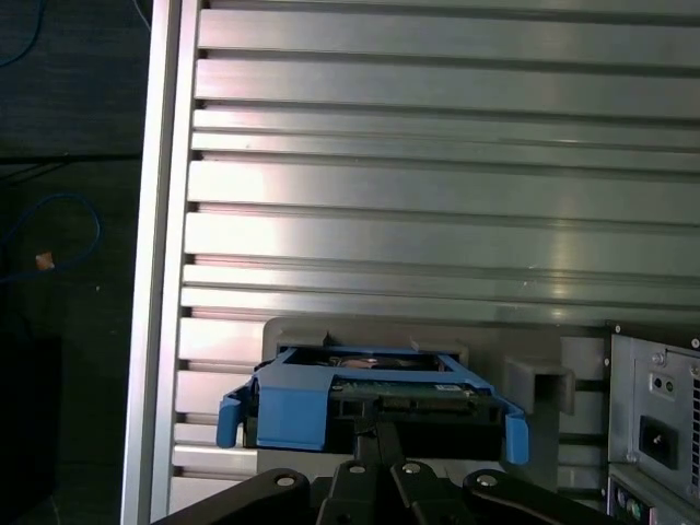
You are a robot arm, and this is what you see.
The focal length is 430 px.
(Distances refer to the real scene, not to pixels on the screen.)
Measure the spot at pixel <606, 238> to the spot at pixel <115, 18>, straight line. 136.3 centimetres
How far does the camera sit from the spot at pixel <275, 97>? 32.7 centimetres
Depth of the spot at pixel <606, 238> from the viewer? 32.0 centimetres
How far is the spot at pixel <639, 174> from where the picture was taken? 32.2 centimetres
